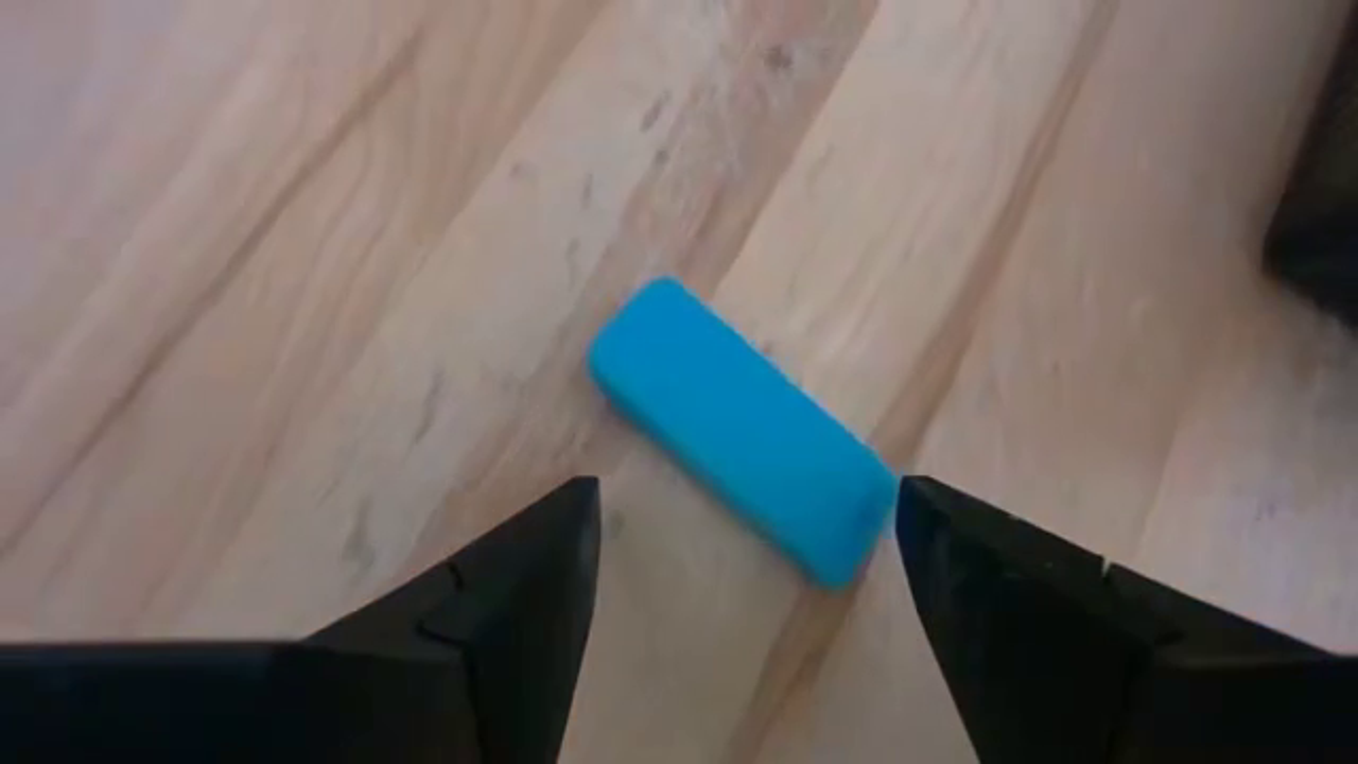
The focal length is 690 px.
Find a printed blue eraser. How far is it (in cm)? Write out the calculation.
Location: (690, 383)
Endpoints: (615, 317), (874, 542)
Apparent span = sqrt((874 - 615)^2 + (542 - 317)^2) = 343 px
Actual span: about 5.6 cm
Depth = focal length * actual span / apparent span = 690 * 5.6 / 343 = 11.3 cm
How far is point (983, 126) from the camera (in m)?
0.138
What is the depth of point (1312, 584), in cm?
13.1
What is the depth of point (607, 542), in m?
0.113
